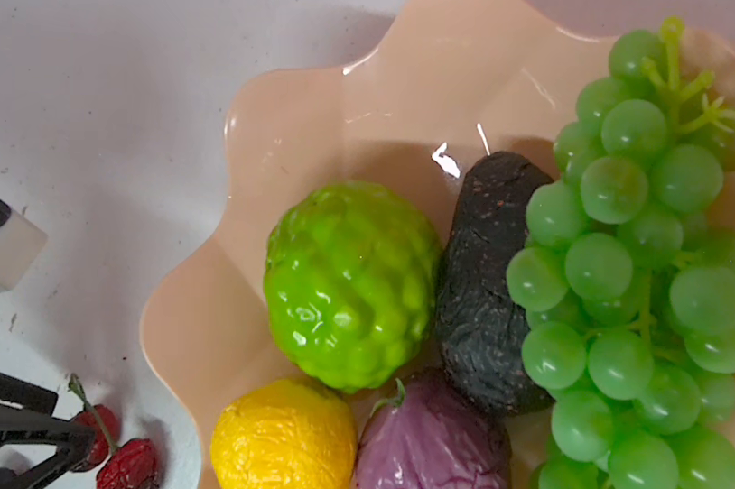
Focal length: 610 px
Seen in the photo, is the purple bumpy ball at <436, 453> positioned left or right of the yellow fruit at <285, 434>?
right
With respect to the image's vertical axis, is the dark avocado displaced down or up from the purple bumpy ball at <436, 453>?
up
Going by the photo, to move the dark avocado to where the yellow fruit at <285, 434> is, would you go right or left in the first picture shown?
left
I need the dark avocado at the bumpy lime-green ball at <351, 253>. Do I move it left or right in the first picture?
left
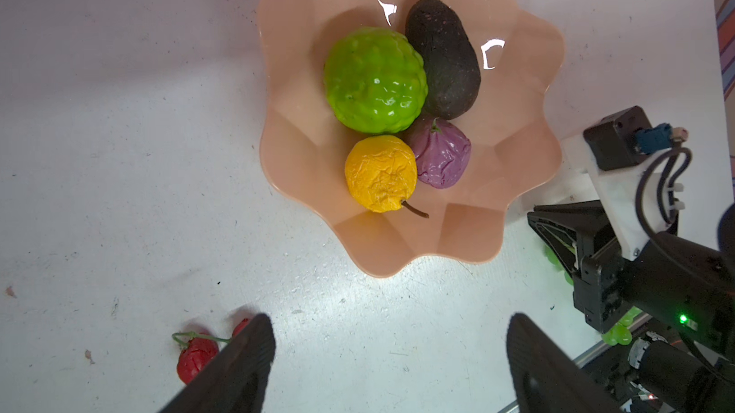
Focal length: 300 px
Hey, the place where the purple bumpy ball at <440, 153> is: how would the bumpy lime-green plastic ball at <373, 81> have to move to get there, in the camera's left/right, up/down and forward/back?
right: 50 mm / down: 43 mm / forward: 34 mm
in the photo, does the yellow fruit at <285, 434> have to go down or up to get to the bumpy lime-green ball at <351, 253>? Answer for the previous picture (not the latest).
up
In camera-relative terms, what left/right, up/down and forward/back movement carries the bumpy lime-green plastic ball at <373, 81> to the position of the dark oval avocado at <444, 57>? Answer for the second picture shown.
right: 53 mm / up: 25 mm / forward: 33 mm
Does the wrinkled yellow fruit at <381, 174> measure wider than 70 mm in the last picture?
no
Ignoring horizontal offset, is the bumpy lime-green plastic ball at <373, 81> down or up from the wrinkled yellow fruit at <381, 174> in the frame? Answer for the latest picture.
up
